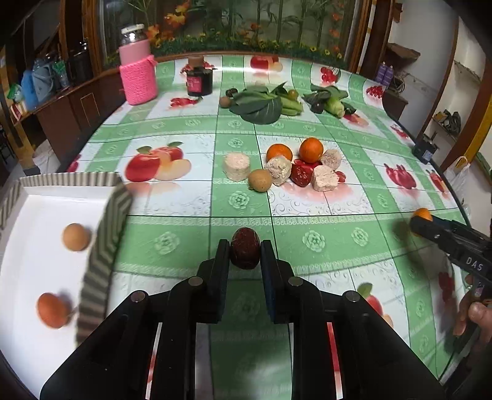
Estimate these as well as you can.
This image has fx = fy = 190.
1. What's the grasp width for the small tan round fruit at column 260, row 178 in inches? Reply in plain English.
Best guess: 0.9 inches.
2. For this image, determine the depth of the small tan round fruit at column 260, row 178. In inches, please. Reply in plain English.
It's roughly 7.4 inches from the lens.
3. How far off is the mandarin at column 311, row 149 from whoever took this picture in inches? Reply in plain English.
Maybe 8.5 inches.
